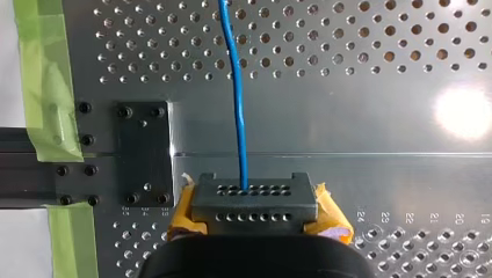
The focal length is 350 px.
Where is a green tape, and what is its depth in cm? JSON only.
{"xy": [45, 60], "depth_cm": 32.6}
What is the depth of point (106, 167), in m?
0.34
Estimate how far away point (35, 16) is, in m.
0.32
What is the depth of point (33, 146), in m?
0.35
